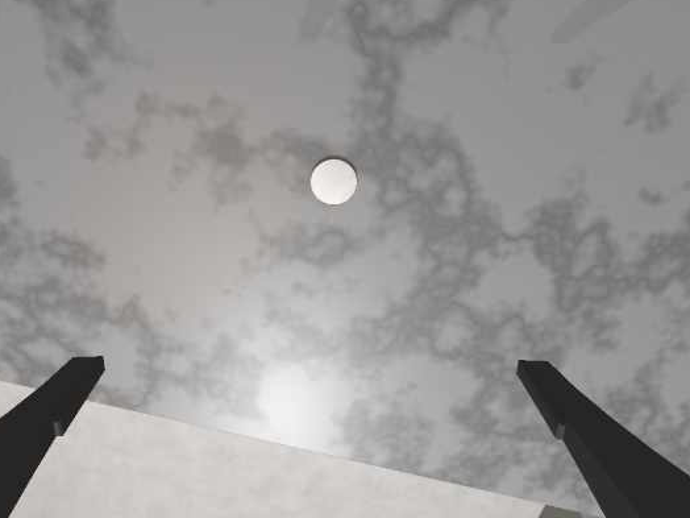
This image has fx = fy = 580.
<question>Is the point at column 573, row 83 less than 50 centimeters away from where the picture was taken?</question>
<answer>Yes.</answer>
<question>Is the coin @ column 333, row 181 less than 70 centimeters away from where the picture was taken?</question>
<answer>Yes.</answer>
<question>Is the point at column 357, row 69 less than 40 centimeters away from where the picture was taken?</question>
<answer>Yes.</answer>
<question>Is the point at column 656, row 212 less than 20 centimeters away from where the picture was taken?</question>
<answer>No.</answer>
